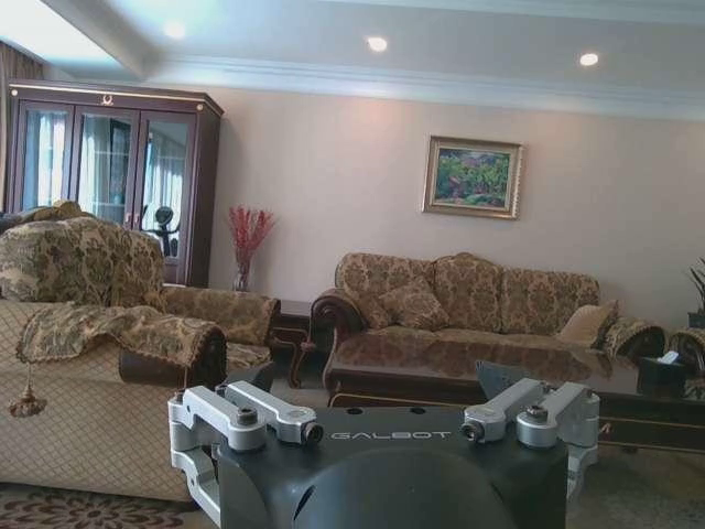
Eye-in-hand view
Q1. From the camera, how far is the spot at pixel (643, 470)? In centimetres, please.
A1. about 210.6 centimetres

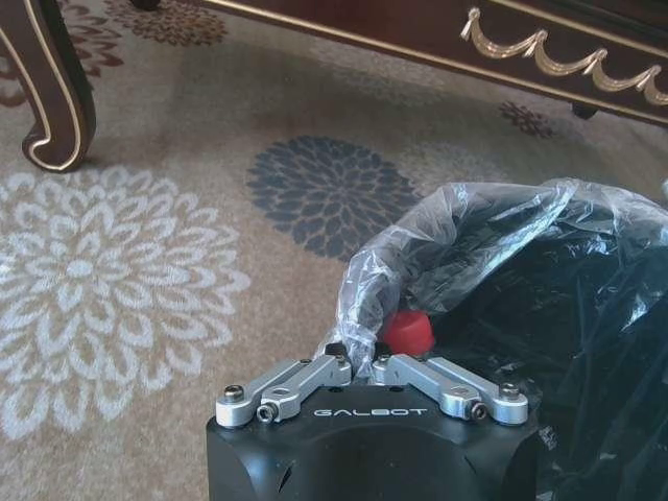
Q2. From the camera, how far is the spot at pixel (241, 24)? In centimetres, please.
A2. about 120.6 centimetres

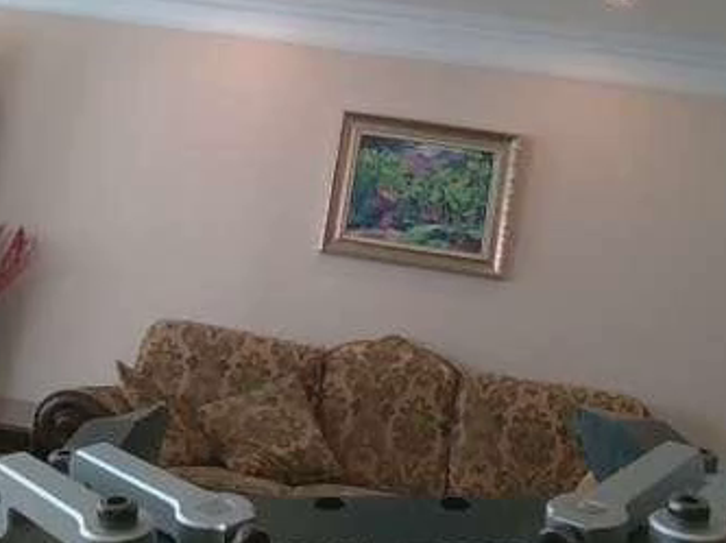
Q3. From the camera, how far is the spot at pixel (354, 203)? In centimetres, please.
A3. about 374.6 centimetres

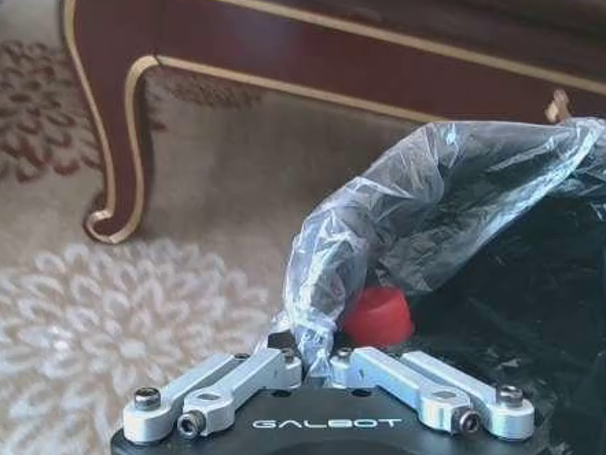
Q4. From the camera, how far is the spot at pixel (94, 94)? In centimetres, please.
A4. about 67.5 centimetres

